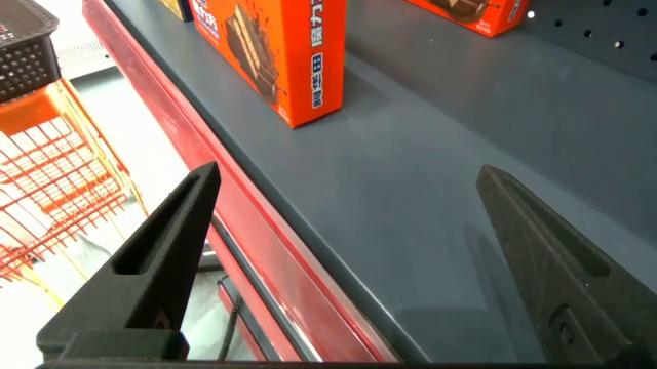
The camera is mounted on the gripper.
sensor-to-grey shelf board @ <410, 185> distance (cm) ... 14.8
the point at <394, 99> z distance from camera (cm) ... 18.7
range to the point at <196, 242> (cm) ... 9.8
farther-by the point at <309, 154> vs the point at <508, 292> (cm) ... 4.0
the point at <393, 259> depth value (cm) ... 12.5
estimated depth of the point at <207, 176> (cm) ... 10.9
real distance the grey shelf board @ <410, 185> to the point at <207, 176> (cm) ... 8.5
